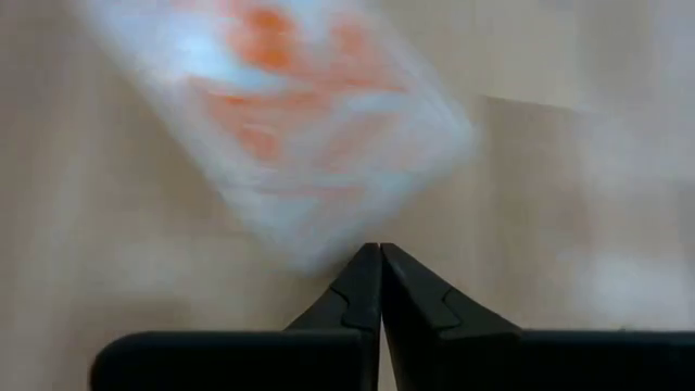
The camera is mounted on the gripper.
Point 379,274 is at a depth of 83 millimeters.
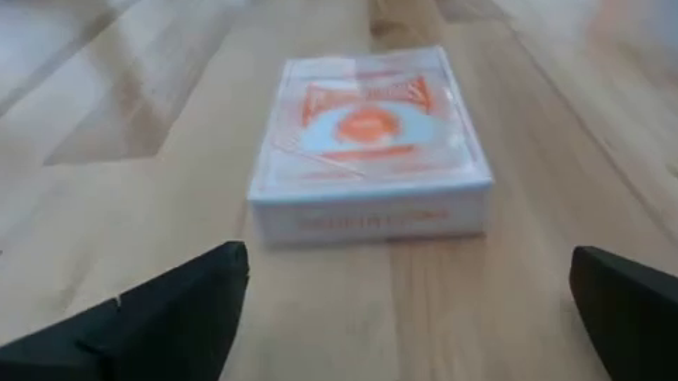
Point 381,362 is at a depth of 105 millimeters.
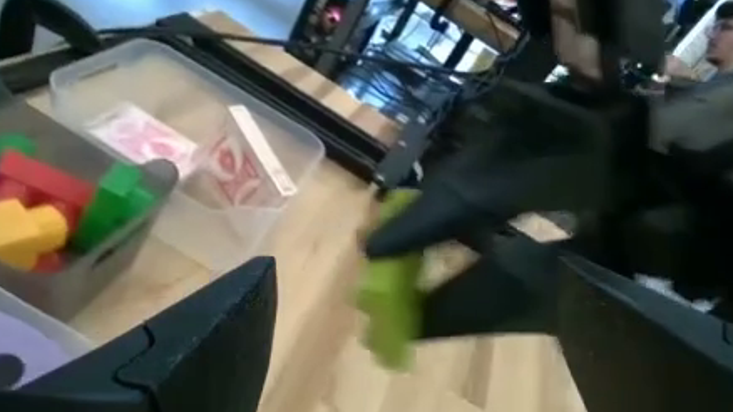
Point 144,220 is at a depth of 361 millimeters.
